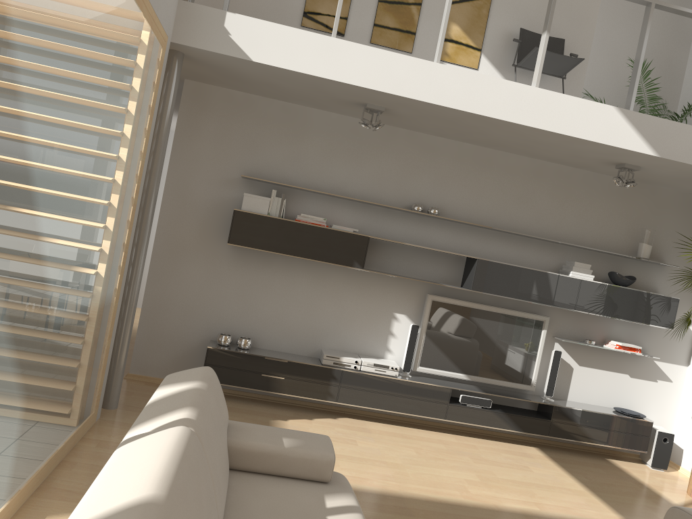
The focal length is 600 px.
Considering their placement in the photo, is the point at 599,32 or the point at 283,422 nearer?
the point at 283,422

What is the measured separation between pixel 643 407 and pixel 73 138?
5.74 m

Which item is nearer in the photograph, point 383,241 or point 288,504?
point 288,504

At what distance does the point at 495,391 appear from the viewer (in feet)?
18.5

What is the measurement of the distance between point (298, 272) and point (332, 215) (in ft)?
2.00

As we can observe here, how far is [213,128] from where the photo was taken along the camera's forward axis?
533 centimetres

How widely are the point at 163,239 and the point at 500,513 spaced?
3.51 metres

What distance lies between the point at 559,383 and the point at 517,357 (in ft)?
1.86

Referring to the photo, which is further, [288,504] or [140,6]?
[140,6]

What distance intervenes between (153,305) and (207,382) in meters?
2.94

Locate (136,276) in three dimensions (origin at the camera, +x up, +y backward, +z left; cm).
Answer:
(-13, -444, 155)

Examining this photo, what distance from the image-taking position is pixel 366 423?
5.40 m

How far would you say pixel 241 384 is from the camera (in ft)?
17.0

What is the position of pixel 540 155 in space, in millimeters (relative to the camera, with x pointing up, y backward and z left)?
(960, -5545, -1804)

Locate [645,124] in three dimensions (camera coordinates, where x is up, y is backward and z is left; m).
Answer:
(1.05, -4.69, -2.34)

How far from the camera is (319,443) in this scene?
2912mm

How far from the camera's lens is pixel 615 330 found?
5934 mm

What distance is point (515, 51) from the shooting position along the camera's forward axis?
5.65 m

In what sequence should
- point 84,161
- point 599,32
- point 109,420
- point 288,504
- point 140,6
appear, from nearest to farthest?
point 288,504
point 84,161
point 140,6
point 109,420
point 599,32

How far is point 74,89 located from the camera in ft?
8.35

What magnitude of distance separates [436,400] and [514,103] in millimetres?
2650

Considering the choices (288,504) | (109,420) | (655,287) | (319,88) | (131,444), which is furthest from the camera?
(655,287)

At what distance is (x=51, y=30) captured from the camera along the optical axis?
2.20 meters
